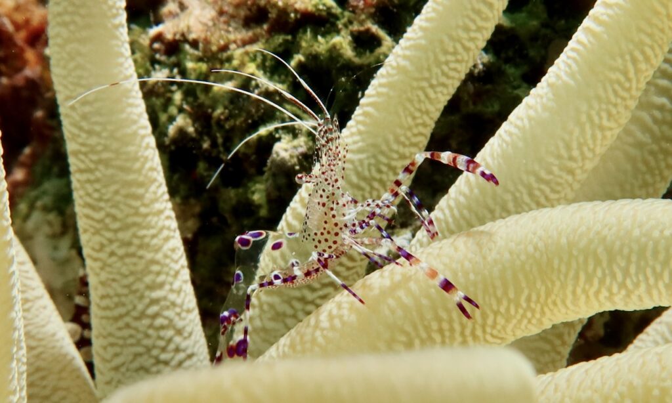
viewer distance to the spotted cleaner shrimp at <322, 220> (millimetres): 68
